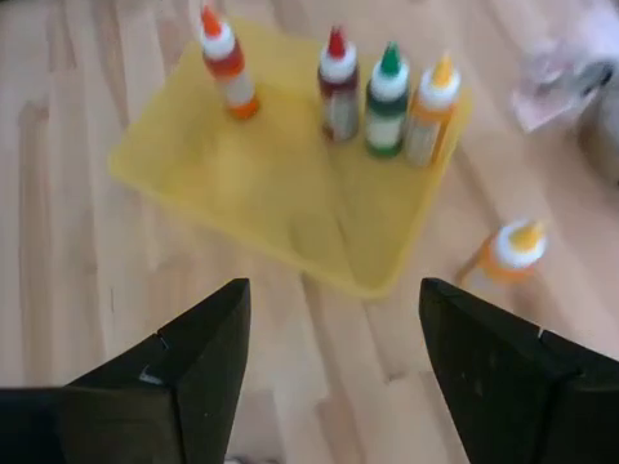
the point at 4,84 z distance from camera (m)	0.48
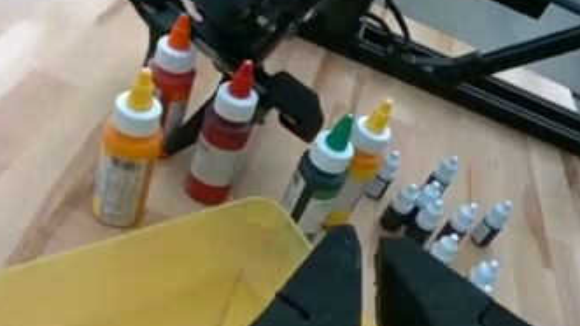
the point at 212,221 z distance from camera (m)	0.35
